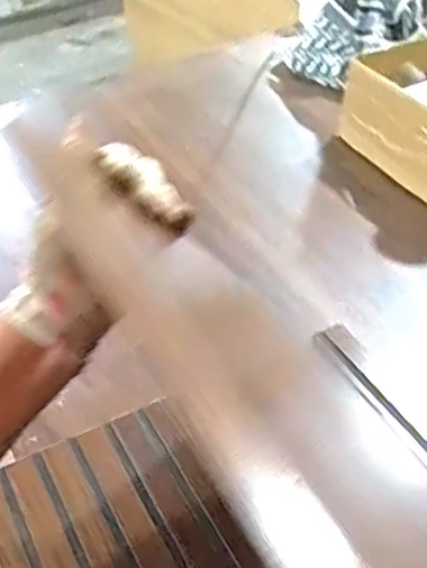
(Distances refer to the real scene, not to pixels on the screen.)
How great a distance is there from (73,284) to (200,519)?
0.240 meters

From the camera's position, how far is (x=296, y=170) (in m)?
0.978

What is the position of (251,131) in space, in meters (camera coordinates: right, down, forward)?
(0.056, -0.234, 1.051)

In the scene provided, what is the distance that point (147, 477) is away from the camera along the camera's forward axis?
20.52 inches

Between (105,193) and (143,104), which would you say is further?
(143,104)

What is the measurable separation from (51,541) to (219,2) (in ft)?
6.252

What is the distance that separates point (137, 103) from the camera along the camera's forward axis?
1138mm

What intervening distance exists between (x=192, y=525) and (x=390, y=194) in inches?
23.12

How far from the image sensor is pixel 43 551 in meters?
0.474

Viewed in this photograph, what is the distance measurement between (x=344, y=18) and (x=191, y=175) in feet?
1.146

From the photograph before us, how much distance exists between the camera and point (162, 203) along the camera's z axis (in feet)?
1.285

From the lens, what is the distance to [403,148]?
93.1cm

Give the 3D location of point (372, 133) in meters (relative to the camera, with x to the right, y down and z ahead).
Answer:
(0.220, -0.209, 0.967)

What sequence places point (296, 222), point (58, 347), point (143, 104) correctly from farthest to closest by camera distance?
1. point (143, 104)
2. point (296, 222)
3. point (58, 347)

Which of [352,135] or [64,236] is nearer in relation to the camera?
[64,236]

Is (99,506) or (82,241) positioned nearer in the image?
(82,241)

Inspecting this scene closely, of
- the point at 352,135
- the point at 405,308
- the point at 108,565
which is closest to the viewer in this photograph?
the point at 108,565

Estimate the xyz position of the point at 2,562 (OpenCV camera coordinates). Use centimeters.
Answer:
(-15.9, 21.1, 46.9)

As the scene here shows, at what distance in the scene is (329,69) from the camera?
113.5 cm

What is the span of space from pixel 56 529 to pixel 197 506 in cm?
11.2

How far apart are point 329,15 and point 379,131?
302 millimetres

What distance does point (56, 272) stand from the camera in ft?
1.227

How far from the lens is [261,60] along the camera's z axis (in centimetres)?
124.8
